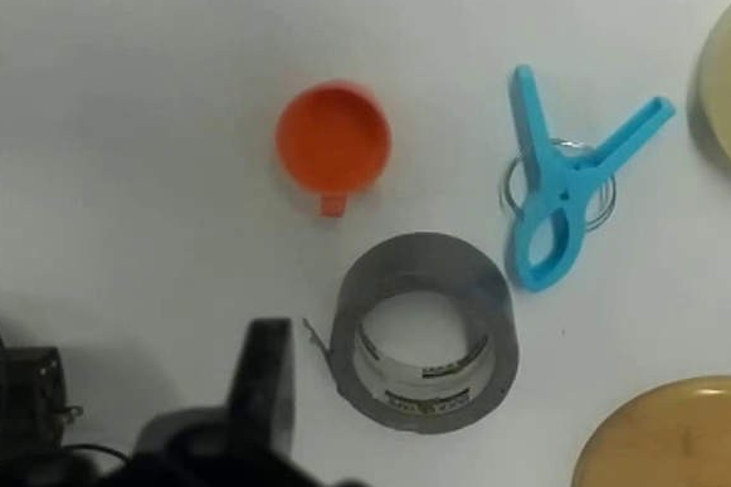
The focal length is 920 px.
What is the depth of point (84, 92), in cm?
49.7
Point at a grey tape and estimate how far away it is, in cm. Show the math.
Position in the image: (419, 399)
Opposite edges: (401, 428), (453, 238)
Apparent size = sqrt((453 - 401)^2 + (428 - 238)^2) = 197 px
Actual size ≈ 11.0 cm
Depth = focal length * actual size / apparent size = 920 * 11.0 / 197 = 51.4 cm
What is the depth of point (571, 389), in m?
0.556
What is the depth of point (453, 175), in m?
0.503
